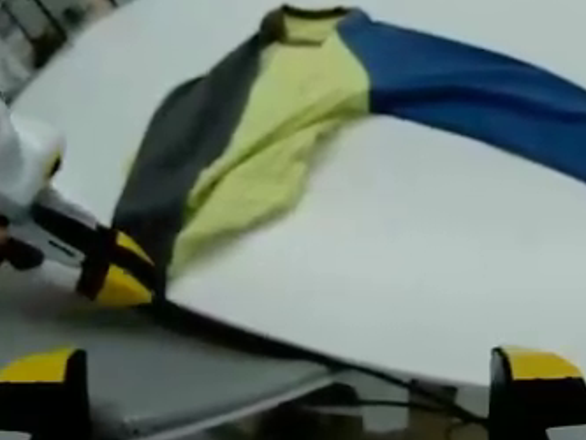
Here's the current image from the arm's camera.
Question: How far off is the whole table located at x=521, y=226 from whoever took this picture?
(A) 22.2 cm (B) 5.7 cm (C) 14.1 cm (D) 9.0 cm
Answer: A

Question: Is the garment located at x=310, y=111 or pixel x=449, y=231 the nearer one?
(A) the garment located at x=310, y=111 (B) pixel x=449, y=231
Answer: B

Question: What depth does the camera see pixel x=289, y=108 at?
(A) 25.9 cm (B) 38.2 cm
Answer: B

